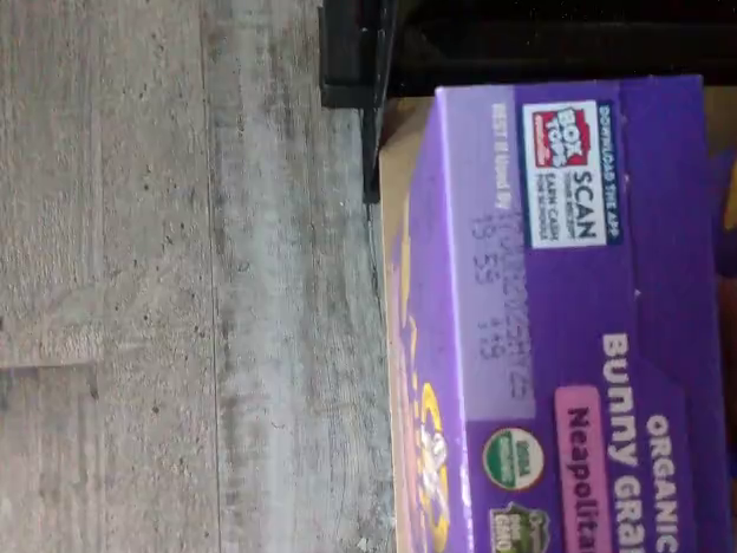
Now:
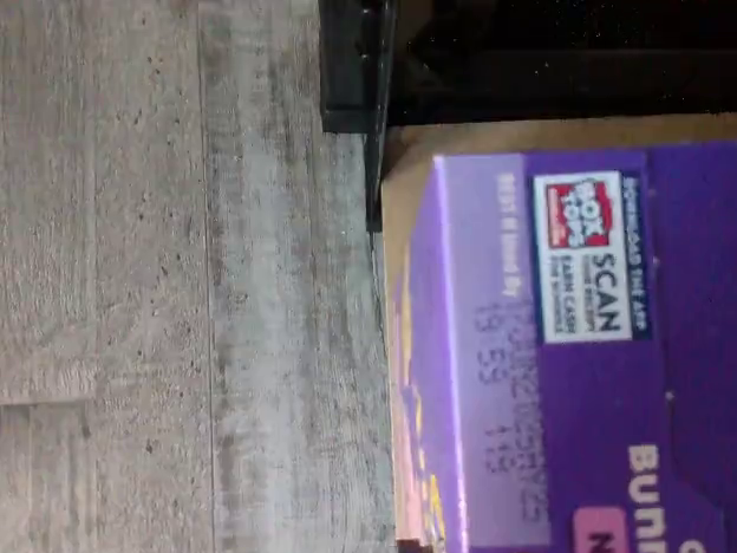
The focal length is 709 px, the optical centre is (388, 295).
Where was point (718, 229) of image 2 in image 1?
[681, 152]
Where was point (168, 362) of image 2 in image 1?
[173, 327]
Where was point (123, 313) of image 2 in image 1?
[129, 280]
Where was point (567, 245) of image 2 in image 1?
[551, 164]
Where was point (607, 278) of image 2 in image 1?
[585, 192]
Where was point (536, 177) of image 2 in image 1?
[525, 106]
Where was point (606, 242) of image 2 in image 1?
[584, 162]
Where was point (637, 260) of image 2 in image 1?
[611, 177]
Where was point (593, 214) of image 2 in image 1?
[573, 137]
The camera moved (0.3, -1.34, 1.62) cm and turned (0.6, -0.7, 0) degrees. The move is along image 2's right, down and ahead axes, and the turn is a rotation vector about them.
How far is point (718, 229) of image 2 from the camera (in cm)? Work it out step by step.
Match in image 1: (681, 152)
Lens distortion: small
With the camera's turn undone = (681, 152) rotated by (-0.6, 0.7, 0) degrees = (691, 159)
Disparity in y = 159 - 229 = -70 px
Pixels from centre = 159 - 295 = -136 px
Depth = (focal length * move down - pixels from centre * move ahead) / disparity = (709 * (-1.34) - (-136) * 1.62) / (-70) = (-950.06 - (-220.32)) / (-70) = -729.74 / (-70) = 10.4 cm
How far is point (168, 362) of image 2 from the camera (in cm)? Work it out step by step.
Match in image 1: (173, 327)
Lens distortion: small
With the camera's turn undone = (173, 327) rotated by (-0.6, 0.7, 0) degrees = (182, 334)
Disparity in y = 334 - 362 = -28 px
Pixels from centre = 334 - 295 = 39 px
Depth = (focal length * move down - pixels from centre * move ahead) / disparity = (709 * (-1.34) - 39 * 1.62) / (-28) = (-950.06 - 63.18) / (-28) = -1013.24 / (-28) = 36.2 cm
